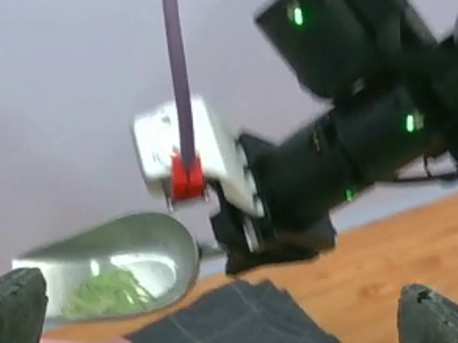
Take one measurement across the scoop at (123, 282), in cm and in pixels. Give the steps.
Actual span ≈ 7.4 cm
Edges: (102, 225), (136, 315)
Span in the image = √((136 - 102)² + (315 - 225)²) = 96 px
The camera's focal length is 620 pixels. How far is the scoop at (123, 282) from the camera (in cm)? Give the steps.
Depth = focal length · actual span / span in the image = 620 · 7.4 / 96 = 47.8 cm
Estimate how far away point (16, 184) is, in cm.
74.6
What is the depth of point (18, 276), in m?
0.140
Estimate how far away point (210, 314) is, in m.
0.776
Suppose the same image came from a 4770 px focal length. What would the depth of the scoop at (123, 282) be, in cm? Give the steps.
Depth = focal length · actual span / span in the image = 4770 · 7.4 / 96 = 367.7 cm
